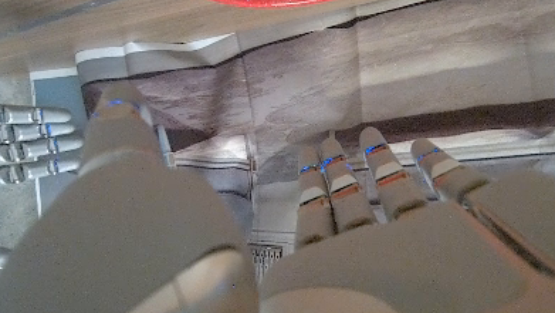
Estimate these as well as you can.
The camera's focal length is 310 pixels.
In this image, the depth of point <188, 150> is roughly 665 millimeters.
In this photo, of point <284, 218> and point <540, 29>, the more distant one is point <284, 218>.
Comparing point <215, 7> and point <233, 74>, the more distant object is point <233, 74>.
